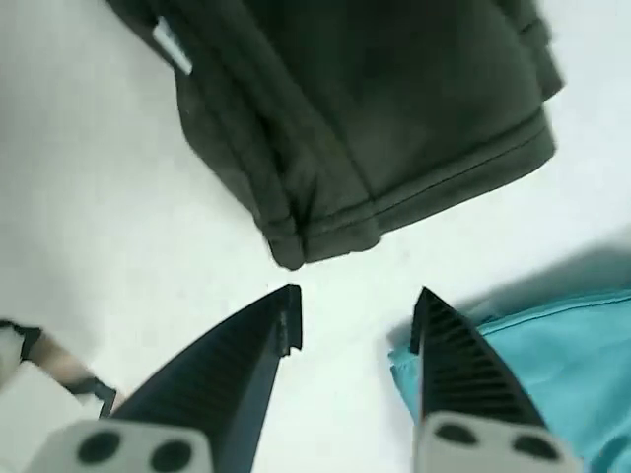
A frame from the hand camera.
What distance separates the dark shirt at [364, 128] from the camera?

about 18.1 centimeters

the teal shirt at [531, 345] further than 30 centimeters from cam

no

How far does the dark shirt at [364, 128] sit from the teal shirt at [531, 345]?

about 13.3 centimeters

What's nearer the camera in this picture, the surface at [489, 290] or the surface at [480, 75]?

the surface at [480, 75]

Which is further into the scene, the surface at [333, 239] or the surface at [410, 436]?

the surface at [410, 436]

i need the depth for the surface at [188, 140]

about 18.8 centimeters

